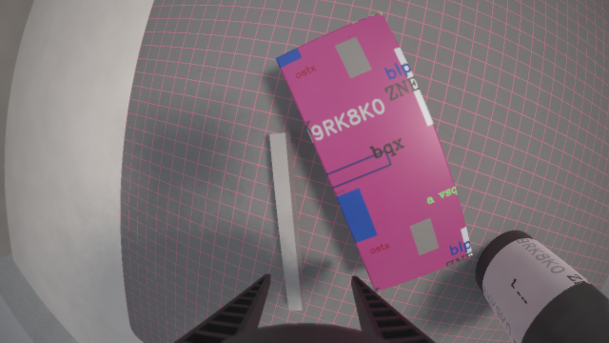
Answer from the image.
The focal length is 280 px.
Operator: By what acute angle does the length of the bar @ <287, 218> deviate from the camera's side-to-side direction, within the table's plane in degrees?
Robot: approximately 85°
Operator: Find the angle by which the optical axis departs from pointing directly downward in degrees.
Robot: approximately 15°
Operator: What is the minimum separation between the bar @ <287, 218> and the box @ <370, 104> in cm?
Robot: approximately 1.6 centimetres
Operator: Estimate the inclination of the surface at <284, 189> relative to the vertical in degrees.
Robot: approximately 90°
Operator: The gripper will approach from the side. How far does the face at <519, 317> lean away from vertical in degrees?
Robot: approximately 0°
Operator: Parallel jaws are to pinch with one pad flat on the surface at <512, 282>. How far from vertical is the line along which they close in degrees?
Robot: approximately 90°
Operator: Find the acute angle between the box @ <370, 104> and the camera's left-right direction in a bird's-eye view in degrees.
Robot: approximately 66°
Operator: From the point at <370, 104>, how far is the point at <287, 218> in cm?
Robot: approximately 8.2 centimetres
